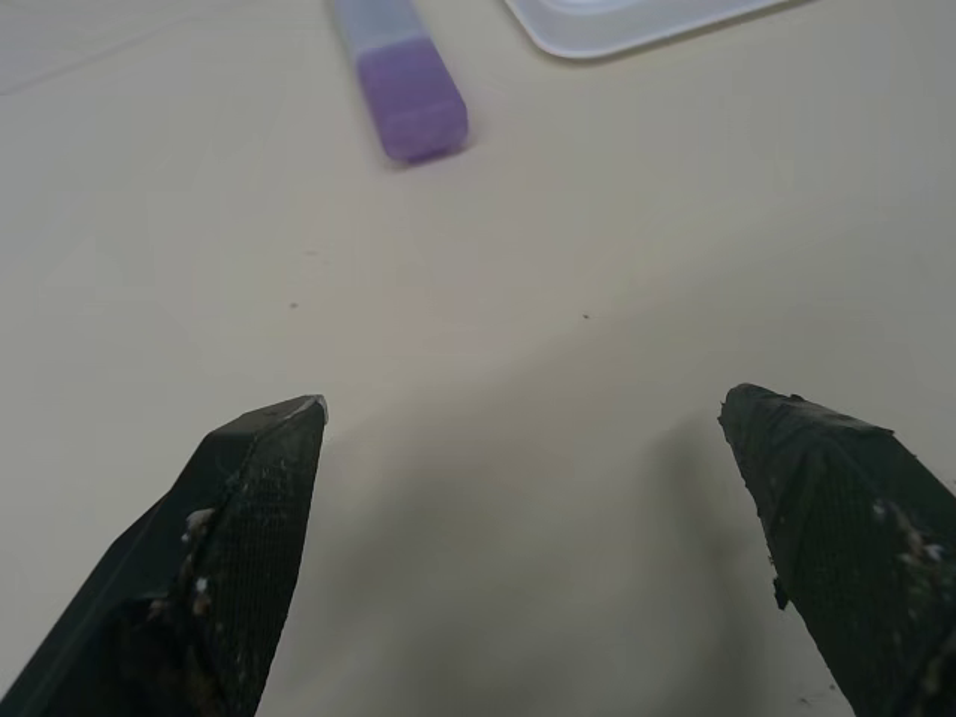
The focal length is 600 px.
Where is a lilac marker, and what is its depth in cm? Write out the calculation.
Pixel: (413, 97)
Opposite edges: (362, 87), (441, 58)
Size in the image = √((441 − 362)² + (87 − 58)²) = 84 px
Real size ≈ 2.6 cm
Depth = focal length × real size / size in the image = 600 × 2.6 / 84 = 18.6 cm
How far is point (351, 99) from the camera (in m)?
0.20
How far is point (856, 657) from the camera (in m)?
0.07
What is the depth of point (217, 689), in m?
0.06
